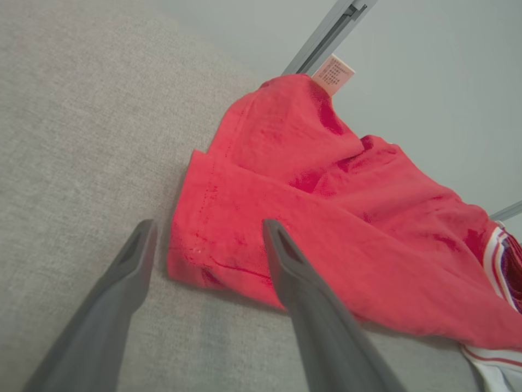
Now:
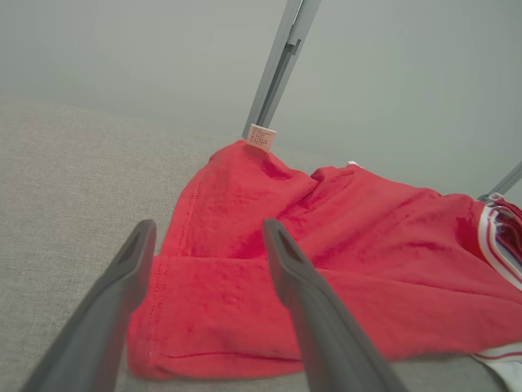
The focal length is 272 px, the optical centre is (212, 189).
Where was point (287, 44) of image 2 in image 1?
[352, 6]
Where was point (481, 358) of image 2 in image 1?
[471, 356]
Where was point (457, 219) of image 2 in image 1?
[468, 231]
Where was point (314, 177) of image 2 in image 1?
[363, 141]
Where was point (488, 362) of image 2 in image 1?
[476, 361]
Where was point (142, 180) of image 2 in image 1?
[189, 79]
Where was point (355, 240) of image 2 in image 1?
[390, 214]
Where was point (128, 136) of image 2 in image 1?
[174, 31]
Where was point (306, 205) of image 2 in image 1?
[346, 168]
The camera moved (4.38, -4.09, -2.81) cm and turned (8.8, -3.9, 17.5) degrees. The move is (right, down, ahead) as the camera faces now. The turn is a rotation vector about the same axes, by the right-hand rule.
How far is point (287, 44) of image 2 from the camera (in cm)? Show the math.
Same point in image 1: (352, 6)
Lens distortion: too large to triangulate
Depth: about 63.7 cm
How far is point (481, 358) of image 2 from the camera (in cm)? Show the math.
Same point in image 1: (471, 356)
Lens distortion: too large to triangulate
Depth: about 20.1 cm
